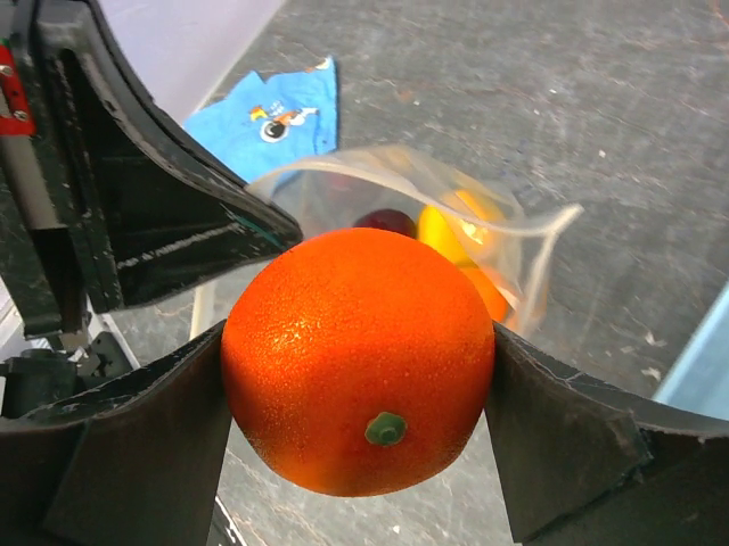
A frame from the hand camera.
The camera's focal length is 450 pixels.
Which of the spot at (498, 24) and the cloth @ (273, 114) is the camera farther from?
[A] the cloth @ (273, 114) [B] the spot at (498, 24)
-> A
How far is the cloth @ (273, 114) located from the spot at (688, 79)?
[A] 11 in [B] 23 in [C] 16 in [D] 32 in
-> C
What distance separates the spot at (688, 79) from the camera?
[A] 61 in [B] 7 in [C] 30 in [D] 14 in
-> D
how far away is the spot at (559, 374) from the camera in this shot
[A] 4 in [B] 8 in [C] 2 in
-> A
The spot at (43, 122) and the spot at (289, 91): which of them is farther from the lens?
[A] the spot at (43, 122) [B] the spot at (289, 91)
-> B
